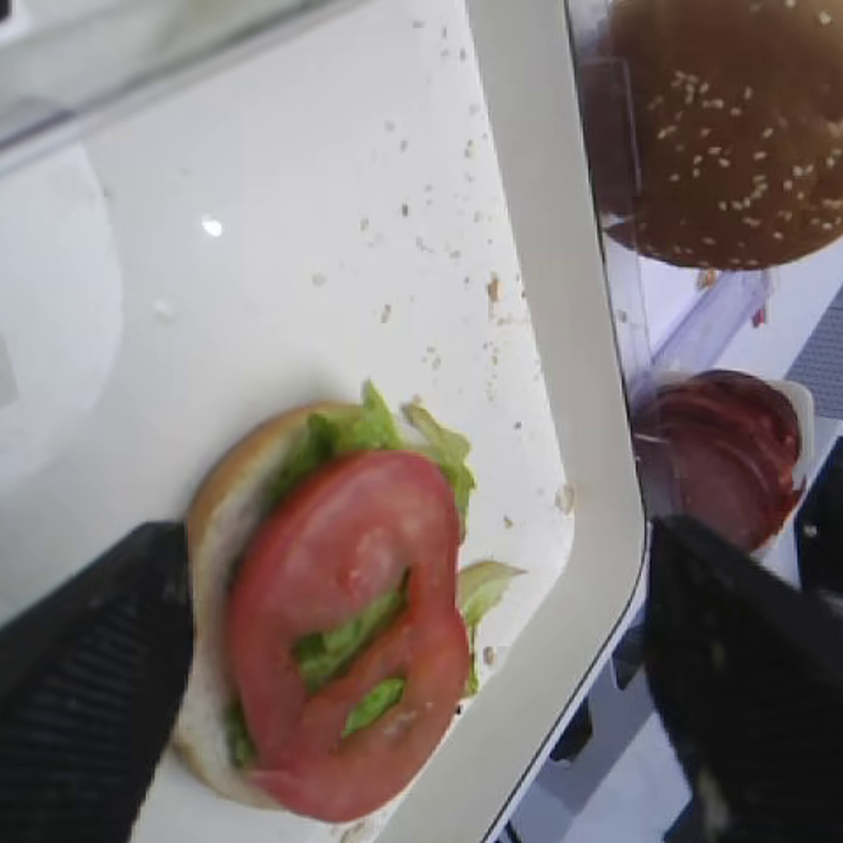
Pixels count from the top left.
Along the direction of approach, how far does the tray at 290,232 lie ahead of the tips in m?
0.087 m
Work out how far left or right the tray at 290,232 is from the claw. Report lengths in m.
left by 0.028 m
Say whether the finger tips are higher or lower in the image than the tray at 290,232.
lower
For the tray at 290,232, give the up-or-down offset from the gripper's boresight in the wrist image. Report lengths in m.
up by 0.031 m
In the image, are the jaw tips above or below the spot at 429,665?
above
